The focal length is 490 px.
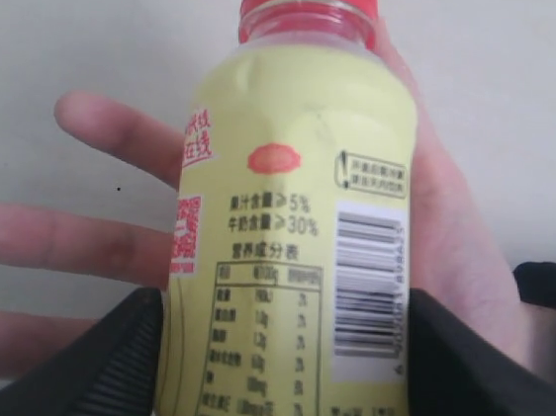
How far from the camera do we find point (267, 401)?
8.7 cm

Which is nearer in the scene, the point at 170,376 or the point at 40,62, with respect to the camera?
the point at 170,376

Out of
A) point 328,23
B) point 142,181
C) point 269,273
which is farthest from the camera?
point 142,181

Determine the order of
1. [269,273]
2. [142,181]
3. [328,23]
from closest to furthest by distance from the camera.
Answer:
[269,273] → [328,23] → [142,181]

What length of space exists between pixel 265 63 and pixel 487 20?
7.35 inches

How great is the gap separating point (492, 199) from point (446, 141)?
34 millimetres

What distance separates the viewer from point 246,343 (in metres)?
0.089

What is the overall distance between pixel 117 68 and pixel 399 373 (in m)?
0.194

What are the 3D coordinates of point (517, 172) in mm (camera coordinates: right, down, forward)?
(113, -17, 231)

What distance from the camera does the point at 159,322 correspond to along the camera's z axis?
0.113 metres

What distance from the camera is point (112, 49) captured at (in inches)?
9.14

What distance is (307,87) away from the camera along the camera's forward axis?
0.098 metres

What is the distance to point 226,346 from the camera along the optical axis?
0.301ft

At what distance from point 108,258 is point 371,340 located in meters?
0.082

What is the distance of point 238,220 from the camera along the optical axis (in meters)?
0.096

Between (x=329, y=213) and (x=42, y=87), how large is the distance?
7.41 inches

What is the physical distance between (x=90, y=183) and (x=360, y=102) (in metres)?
0.160

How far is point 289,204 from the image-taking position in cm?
9.3

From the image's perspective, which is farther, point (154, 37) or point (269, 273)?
point (154, 37)

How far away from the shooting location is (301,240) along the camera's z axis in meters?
0.092

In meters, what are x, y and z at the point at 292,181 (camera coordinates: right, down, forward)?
(0.003, -0.005, 0.094)

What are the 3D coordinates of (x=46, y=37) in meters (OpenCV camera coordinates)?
(-0.111, -0.082, 0.232)

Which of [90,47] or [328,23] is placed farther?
[90,47]
